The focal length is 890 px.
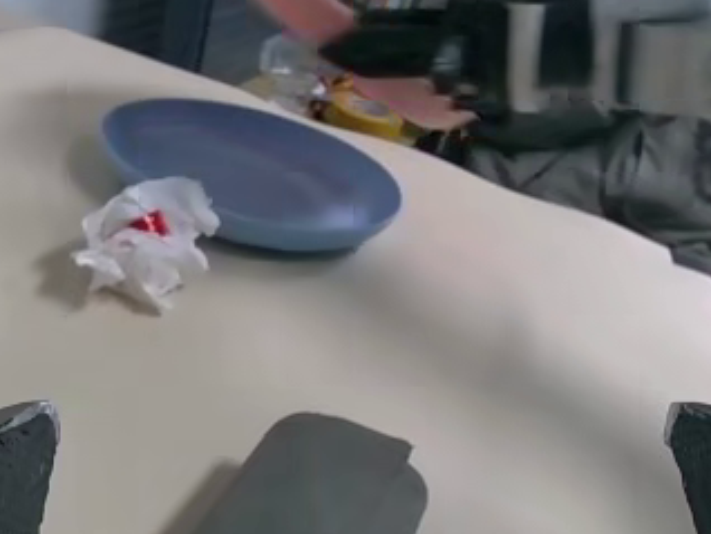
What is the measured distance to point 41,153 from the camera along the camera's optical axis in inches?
20.87

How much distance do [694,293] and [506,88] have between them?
0.310m

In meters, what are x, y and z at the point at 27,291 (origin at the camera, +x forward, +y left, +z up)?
(0.390, 0.148, -0.011)

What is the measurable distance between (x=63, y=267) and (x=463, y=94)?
20.9cm

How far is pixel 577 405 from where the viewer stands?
1.470 ft

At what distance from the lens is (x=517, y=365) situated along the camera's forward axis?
46.6cm

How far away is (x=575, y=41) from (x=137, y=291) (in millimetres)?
226

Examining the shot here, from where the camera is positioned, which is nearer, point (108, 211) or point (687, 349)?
point (108, 211)

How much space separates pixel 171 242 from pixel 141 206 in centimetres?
2.2

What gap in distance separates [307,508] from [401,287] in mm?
255

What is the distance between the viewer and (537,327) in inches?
20.34

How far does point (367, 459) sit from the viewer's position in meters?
0.294

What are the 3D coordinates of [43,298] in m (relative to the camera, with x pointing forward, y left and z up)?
(0.389, 0.140, -0.014)

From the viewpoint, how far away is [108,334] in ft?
1.243

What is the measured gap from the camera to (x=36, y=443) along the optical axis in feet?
0.305

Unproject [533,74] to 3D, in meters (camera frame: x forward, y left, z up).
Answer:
(0.418, -0.080, 0.086)

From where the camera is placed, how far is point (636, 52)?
0.397m

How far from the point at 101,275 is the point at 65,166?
0.508 ft

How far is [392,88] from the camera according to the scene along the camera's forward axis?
45.8 centimetres

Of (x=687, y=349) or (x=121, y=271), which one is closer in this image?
(x=121, y=271)

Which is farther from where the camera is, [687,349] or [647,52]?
[687,349]
